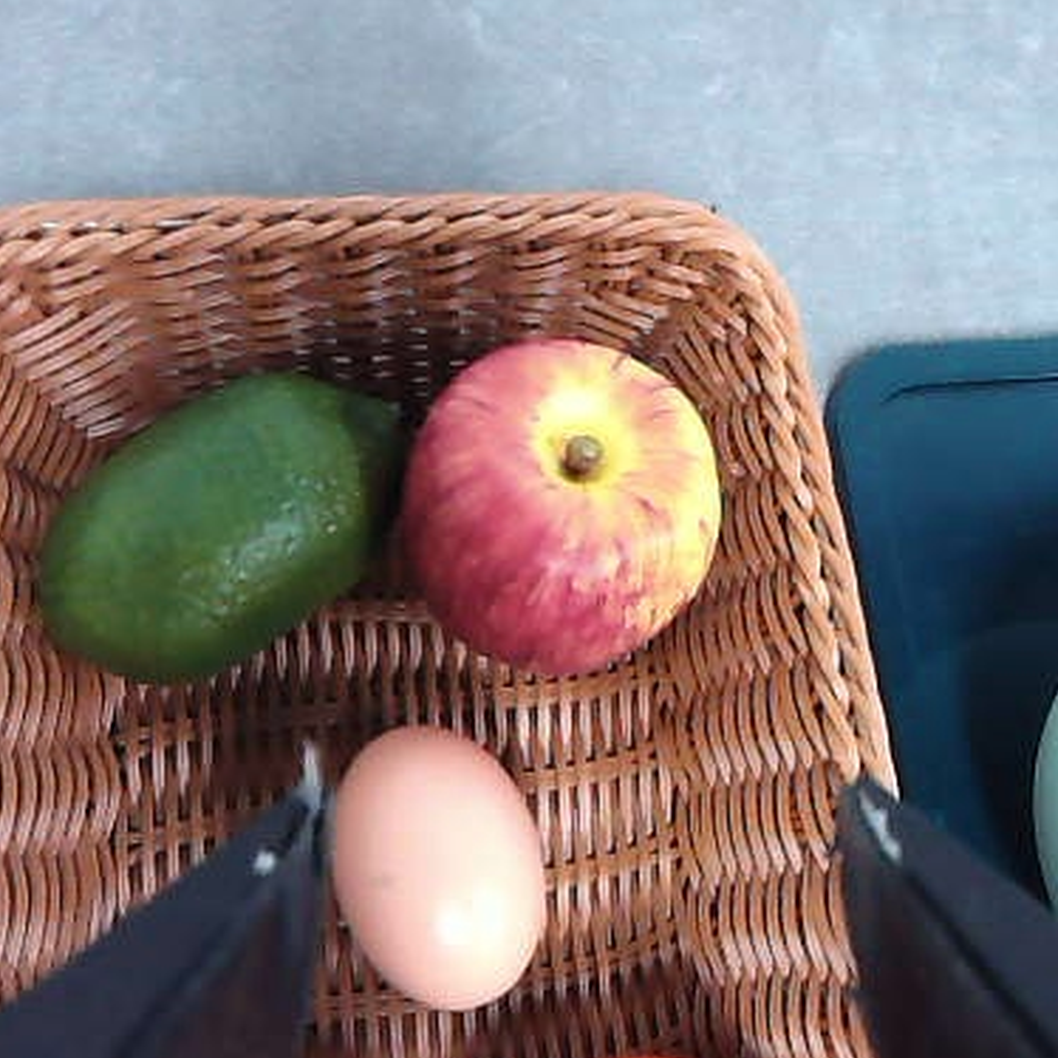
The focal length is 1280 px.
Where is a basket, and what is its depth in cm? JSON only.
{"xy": [49, 790], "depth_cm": 27.0}
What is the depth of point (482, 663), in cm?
32.0
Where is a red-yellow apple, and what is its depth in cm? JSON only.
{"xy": [558, 507], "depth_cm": 25.9}
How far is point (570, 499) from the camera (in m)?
0.261
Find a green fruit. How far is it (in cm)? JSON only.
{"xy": [244, 507], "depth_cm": 26.2}
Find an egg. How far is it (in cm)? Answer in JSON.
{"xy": [434, 833], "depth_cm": 26.5}
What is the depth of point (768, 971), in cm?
28.8
